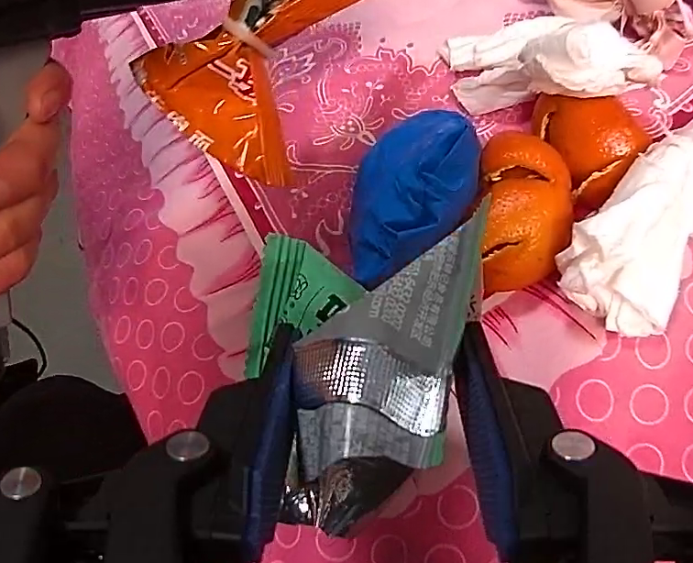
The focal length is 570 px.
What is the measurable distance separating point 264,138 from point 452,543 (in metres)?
0.17

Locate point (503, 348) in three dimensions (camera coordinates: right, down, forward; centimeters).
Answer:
(5.8, 2.6, 20.5)

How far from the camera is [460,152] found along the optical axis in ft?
0.64

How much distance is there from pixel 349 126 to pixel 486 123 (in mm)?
75

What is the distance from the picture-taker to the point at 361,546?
18.5 cm

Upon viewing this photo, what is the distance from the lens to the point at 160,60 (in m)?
0.21

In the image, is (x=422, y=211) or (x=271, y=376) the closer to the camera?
(x=271, y=376)

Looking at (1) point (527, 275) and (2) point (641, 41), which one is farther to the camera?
(2) point (641, 41)

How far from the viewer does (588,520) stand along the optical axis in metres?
0.06

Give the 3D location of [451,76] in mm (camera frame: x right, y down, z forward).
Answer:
(56, -110, 285)

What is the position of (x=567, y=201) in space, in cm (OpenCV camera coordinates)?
(8.2, -2.8, 19.7)

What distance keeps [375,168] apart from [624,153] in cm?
9.8

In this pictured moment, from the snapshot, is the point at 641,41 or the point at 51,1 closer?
the point at 51,1

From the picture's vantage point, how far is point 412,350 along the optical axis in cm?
11.0

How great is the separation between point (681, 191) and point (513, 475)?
0.14 meters

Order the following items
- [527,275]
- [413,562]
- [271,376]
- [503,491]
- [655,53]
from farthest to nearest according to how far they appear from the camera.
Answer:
[655,53] > [527,275] > [413,562] > [271,376] > [503,491]

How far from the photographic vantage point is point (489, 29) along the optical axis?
29.4cm

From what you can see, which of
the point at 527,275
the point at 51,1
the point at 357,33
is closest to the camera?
the point at 51,1

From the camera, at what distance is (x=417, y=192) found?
7.58 inches

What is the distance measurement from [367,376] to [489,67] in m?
0.20

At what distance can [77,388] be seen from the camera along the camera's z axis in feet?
0.88

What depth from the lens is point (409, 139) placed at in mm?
205

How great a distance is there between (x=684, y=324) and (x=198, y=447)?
0.18 m
